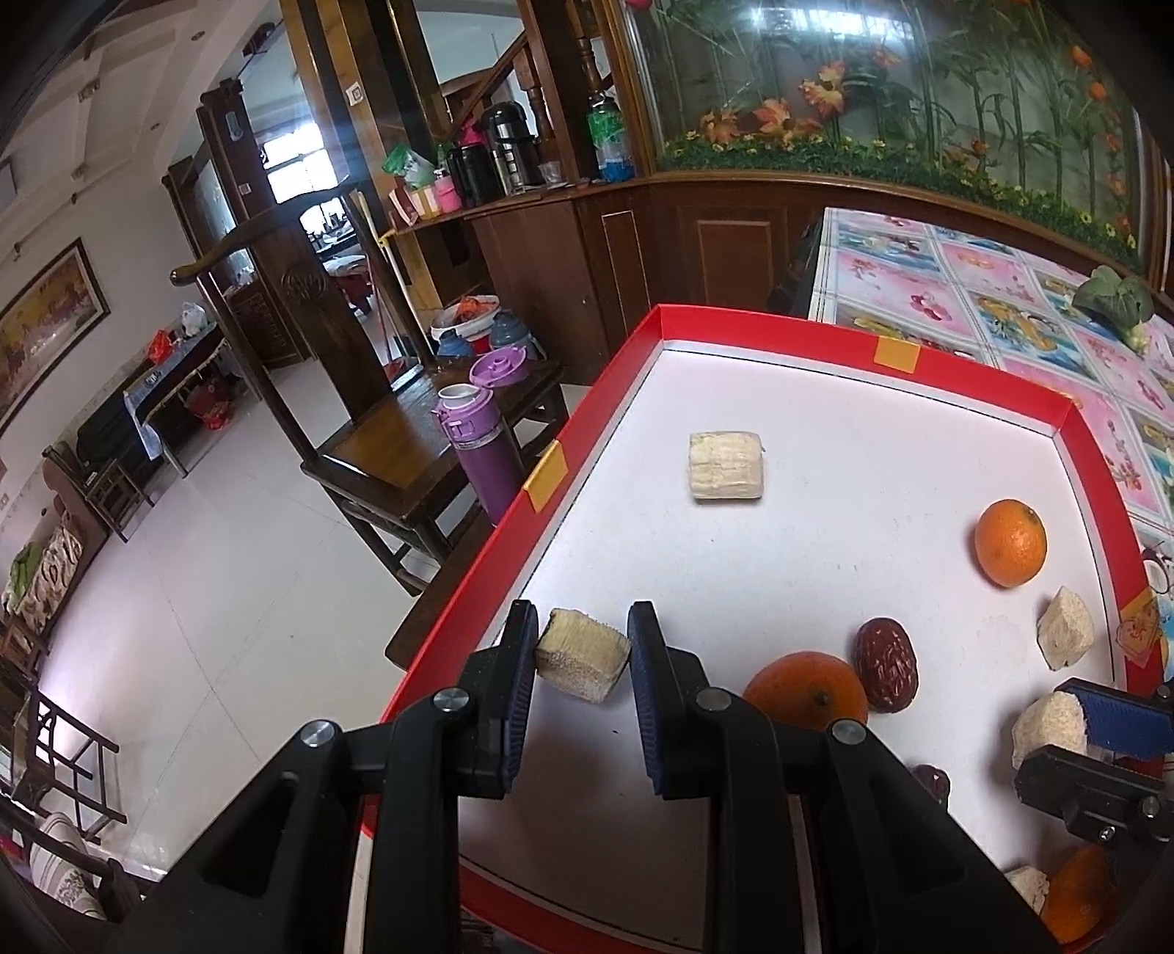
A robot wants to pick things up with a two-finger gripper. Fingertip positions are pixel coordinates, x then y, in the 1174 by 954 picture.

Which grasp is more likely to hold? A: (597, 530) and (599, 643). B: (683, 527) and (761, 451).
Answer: B

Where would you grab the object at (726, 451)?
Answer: [[635, 488], [809, 486]]

